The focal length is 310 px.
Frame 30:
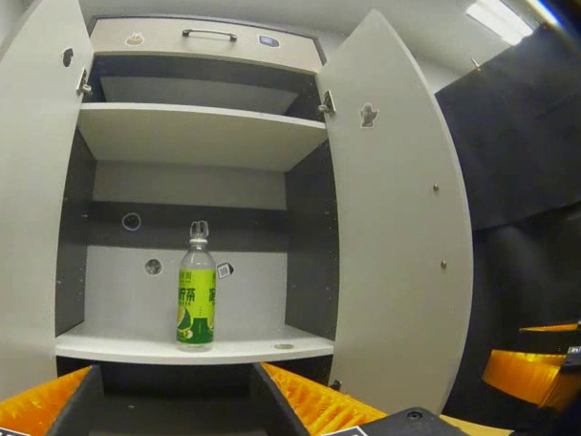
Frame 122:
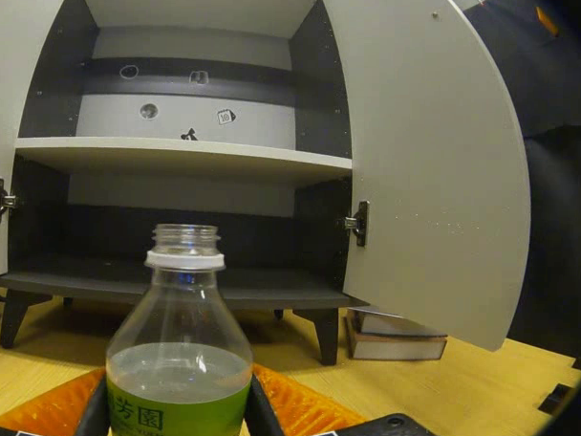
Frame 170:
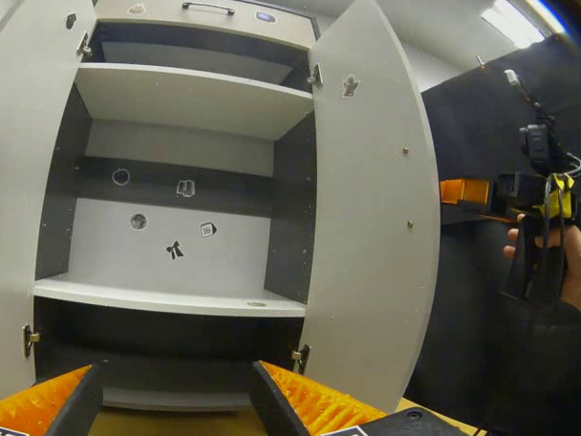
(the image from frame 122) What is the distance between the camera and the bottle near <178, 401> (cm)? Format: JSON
{"answer_cm": 8.2}
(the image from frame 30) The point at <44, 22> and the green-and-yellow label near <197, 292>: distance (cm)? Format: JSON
{"answer_cm": 47.4}
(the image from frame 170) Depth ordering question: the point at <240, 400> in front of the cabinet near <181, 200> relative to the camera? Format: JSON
{"answer": true}
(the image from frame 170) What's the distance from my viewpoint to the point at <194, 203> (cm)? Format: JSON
{"answer_cm": 69.7}
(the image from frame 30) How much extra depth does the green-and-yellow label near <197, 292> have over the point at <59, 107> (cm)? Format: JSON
{"answer_cm": 12.4}
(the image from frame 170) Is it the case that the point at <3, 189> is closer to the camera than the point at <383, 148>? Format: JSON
{"answer": true}
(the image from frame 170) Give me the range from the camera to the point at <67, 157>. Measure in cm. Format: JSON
{"answer_cm": 46.9}
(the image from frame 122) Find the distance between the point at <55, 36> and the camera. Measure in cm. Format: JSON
{"answer_cm": 30.8}
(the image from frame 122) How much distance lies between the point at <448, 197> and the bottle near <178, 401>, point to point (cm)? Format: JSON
{"answer_cm": 27.0}
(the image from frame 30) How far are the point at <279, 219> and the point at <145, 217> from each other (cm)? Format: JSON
{"answer_cm": 32.0}
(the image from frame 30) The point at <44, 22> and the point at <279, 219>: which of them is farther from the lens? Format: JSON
{"answer": "point at <279, 219>"}
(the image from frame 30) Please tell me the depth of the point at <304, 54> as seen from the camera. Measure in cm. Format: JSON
{"answer_cm": 60.3}
